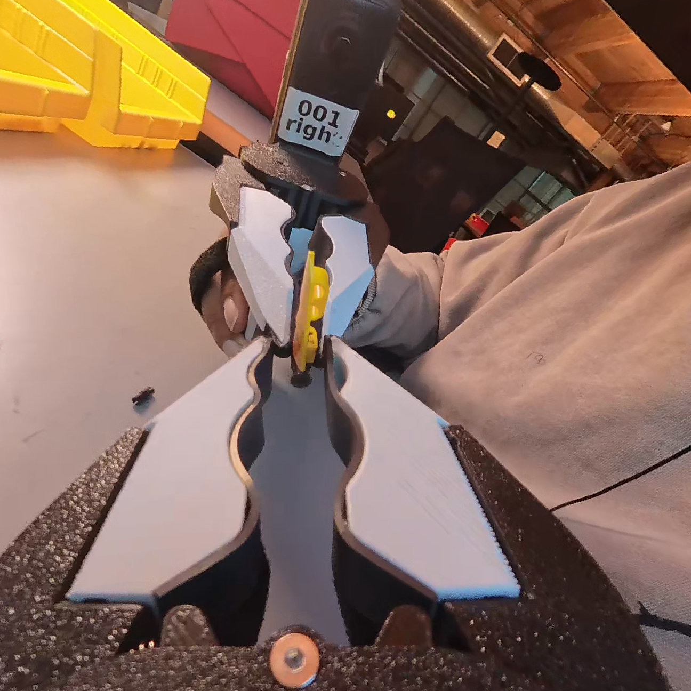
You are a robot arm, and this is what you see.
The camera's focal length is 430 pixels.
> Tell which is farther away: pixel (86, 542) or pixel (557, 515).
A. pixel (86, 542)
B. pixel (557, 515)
B.
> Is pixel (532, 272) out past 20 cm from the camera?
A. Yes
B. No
A.
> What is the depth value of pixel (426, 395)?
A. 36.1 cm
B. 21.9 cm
A.
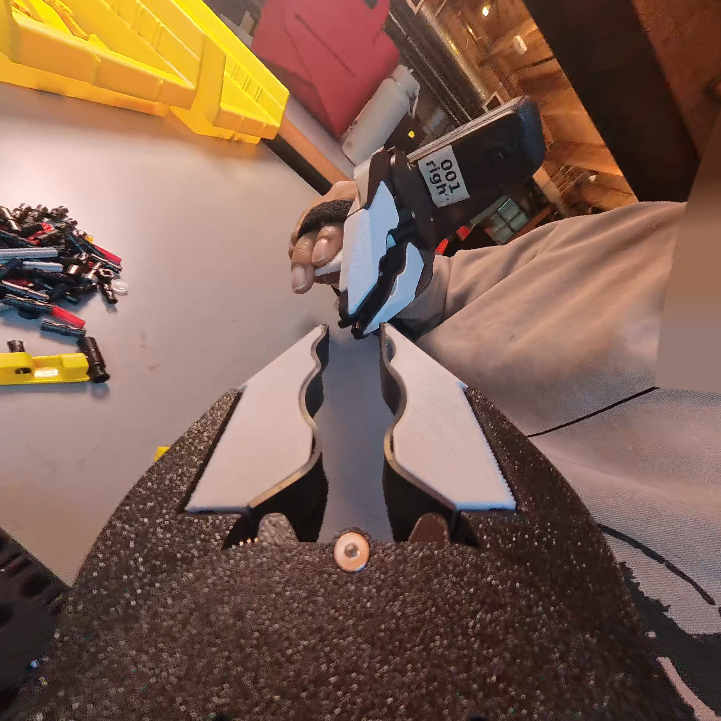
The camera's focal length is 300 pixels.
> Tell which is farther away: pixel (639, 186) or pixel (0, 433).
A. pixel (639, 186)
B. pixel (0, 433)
A.
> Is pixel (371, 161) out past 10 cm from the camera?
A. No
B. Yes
B.
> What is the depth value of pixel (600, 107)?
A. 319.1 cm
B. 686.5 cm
A.
